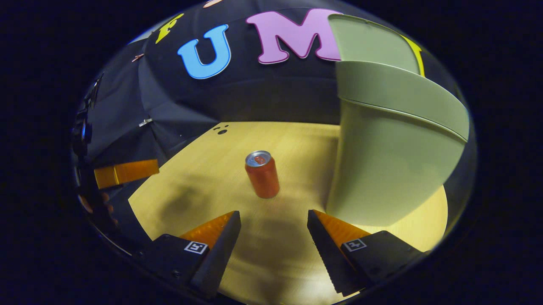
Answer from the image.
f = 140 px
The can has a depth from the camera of 24.4 centimeters.
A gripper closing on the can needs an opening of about 5.6 centimeters.
